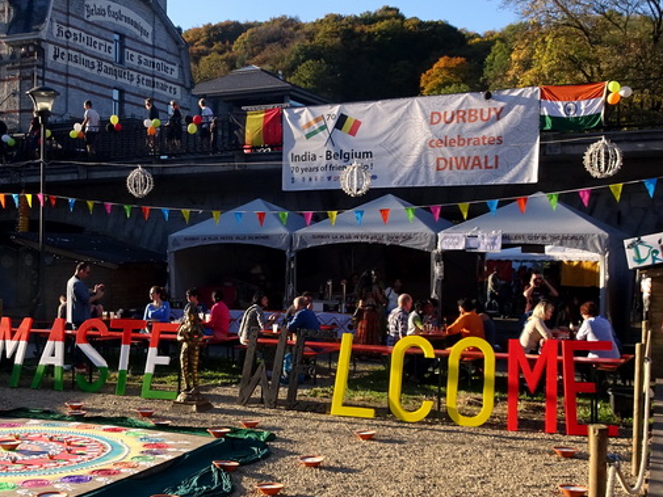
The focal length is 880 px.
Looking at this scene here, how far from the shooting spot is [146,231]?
23055 millimetres

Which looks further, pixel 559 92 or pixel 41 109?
pixel 559 92

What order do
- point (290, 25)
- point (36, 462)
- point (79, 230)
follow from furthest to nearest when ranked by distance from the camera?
point (290, 25) > point (79, 230) > point (36, 462)

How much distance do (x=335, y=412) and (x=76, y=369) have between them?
524cm

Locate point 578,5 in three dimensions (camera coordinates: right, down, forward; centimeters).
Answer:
(815, -813, 3114)

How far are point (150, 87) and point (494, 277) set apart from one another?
833 inches

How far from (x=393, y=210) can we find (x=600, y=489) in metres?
12.9

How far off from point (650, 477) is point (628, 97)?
1514 centimetres

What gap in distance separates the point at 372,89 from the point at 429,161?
1262 inches

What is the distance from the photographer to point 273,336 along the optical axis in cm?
1355

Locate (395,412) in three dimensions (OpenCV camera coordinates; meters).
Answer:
(0.73, 1.91, 10.42)

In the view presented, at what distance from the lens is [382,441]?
31.0 feet

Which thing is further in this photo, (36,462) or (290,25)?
(290,25)

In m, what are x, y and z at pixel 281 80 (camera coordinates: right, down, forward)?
(-1.94, -6.38, 33.64)

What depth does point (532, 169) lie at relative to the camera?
17.4 metres

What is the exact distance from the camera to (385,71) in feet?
166

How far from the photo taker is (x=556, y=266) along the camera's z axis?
21771mm

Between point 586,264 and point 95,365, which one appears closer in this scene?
point 95,365

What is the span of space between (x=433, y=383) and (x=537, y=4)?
72.5 feet

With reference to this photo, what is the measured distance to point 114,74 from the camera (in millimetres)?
34024

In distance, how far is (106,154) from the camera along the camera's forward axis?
22.9 metres

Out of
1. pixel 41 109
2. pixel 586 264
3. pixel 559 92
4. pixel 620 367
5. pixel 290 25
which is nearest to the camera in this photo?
pixel 620 367

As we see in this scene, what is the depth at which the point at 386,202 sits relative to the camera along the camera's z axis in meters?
17.2
